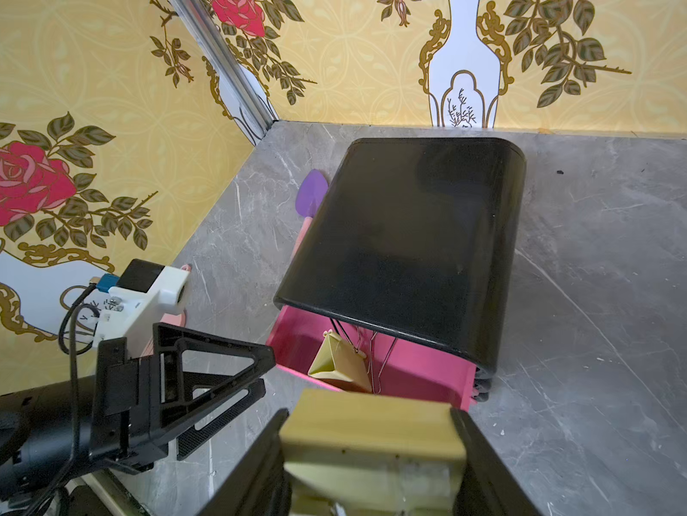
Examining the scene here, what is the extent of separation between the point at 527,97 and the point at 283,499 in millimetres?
600

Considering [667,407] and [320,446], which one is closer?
[320,446]

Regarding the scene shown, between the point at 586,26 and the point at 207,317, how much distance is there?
27.68 inches

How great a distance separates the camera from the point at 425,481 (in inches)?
2.98

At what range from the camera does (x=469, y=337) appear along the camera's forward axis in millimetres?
189

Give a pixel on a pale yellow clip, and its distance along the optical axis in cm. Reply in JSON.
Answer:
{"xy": [364, 446], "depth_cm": 7.7}

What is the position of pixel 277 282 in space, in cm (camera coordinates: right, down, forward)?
(-11.1, 3.9, 50.8)

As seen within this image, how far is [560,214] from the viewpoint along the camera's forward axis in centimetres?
39.5

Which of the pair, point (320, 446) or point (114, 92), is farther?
point (114, 92)

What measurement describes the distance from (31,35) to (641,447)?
3.042ft

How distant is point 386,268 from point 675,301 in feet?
1.153

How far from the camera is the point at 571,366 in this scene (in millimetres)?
305

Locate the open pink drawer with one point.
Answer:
(432,373)

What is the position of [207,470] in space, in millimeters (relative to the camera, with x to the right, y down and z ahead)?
(-176, 258, 390)

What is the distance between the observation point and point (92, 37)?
531 millimetres

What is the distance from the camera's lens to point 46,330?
1.820ft

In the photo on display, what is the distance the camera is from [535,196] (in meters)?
0.423

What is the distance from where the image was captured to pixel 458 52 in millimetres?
468

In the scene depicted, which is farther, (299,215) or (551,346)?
(299,215)
